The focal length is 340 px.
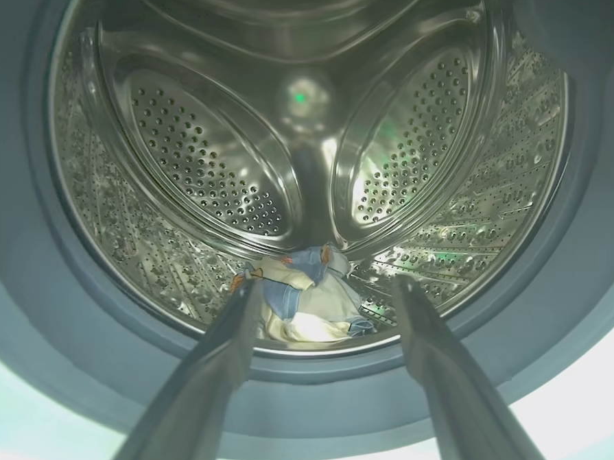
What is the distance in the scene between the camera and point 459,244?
1.449 feet

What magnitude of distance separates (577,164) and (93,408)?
30.9cm

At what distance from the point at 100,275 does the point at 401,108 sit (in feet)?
1.34

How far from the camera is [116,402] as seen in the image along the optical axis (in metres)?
0.18

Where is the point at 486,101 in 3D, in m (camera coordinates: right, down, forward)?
(0.251, -0.181, 0.456)

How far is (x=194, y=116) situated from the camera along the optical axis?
462 millimetres

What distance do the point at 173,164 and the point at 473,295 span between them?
1.397ft

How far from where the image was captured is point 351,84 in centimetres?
43.1

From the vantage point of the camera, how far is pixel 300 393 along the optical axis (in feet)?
0.74

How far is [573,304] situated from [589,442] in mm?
165

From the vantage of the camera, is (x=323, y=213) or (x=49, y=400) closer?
(x=49, y=400)

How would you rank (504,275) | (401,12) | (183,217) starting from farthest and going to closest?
(183,217) → (401,12) → (504,275)

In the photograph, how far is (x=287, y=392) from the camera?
0.23m

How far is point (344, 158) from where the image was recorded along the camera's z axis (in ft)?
1.60

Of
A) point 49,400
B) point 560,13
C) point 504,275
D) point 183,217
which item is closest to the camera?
point 560,13

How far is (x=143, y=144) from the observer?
0.48m

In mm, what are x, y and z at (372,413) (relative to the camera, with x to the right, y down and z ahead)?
(44, 123, 213)

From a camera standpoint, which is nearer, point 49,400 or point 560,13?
point 560,13

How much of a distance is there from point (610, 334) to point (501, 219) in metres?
0.22

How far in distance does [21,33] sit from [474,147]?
1.635ft

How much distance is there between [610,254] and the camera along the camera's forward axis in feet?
0.53

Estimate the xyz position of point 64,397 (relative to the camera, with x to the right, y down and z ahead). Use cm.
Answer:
(-12.4, 8.6, 17.3)

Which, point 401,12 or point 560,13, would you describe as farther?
point 401,12
